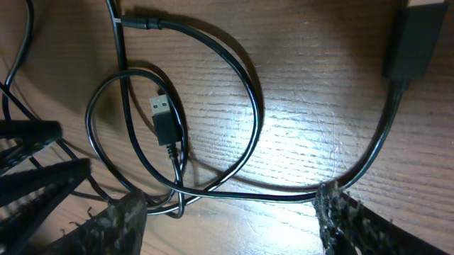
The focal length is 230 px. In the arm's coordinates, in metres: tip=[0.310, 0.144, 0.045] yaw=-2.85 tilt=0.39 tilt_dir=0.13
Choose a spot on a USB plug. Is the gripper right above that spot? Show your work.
USB plug: pixel (167, 130)
Going straight down, the gripper lands at: (259, 152)
Gap right in the picture ~ -0.063 m
Gap up in the picture ~ 0.007 m
Picture right, in the arm's axes = (cos(yaw), sin(yaw)) = (cos(-2.85), sin(-2.85)) = (-0.958, -0.287)
Picture up, in the arm's axes = (-sin(yaw), cos(yaw)) = (0.287, -0.958)
Move = gap right * picture right + gap up * picture up = -0.063 * (-0.958, -0.287) + 0.007 * (0.287, -0.958) = (0.062, 0.011) m
Target = tip + move = (0.310, 0.144) + (0.062, 0.011) = (0.372, 0.155) m
Distance to move = sqrt(0.062**2 + 0.011**2) = 0.063 m
Lined up (within 0.02 m)? 0.063 >= 0.02, so no
